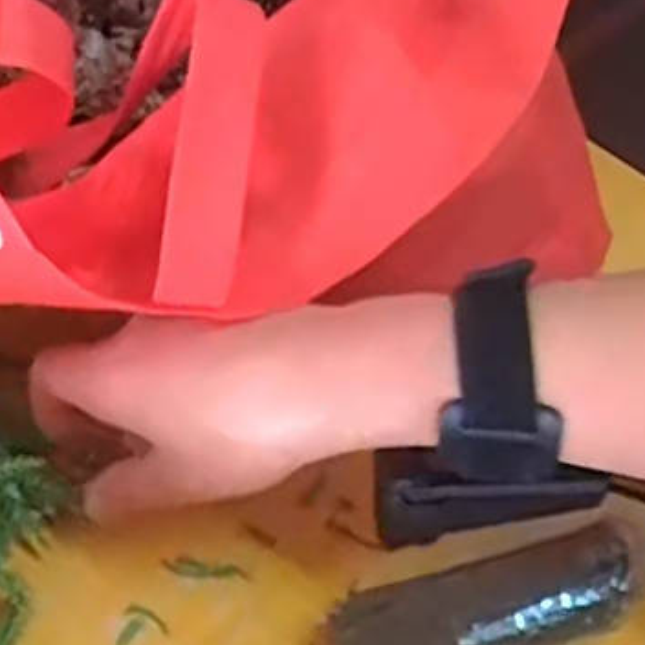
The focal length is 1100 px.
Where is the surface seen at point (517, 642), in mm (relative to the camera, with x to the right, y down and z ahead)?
(66, 108, 375)

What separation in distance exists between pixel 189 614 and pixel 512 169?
214 millimetres

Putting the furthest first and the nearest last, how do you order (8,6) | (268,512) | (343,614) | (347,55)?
(268,512), (343,614), (347,55), (8,6)

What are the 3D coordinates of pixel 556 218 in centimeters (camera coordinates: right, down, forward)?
(9.7, -4.3, 45.6)

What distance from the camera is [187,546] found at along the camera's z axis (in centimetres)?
41.9

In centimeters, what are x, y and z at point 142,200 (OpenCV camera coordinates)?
(-5.7, -3.8, 34.7)

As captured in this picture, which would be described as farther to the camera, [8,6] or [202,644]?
[202,644]

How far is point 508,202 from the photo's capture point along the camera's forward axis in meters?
0.455

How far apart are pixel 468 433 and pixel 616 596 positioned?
0.110 m

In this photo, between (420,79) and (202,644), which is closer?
(420,79)

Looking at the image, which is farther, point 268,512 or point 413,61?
point 268,512

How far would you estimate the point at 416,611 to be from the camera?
0.382 meters

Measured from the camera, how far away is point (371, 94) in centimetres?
35.3

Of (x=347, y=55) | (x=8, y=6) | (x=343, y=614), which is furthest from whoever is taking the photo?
(x=343, y=614)

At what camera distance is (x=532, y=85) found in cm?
38.0

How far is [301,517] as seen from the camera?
1.401 ft

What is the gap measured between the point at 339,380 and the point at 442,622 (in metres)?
0.107

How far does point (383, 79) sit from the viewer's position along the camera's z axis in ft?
1.150

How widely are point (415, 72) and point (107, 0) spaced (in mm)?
172

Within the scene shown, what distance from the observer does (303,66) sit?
1.141ft

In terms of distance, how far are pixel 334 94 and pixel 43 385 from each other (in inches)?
5.52

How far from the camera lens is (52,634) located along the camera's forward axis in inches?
15.56

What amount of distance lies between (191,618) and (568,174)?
22.9 cm
